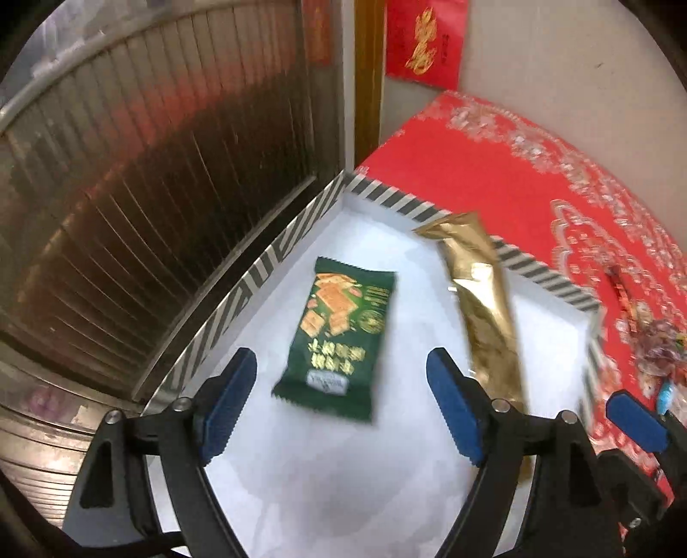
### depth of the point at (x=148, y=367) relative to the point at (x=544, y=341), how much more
0.199 meters

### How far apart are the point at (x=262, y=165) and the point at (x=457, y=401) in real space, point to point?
0.444 meters

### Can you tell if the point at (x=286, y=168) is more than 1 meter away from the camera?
No

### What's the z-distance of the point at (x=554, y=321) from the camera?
0.150 meters

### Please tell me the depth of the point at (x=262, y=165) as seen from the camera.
0.407 meters

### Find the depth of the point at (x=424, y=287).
0.167 meters

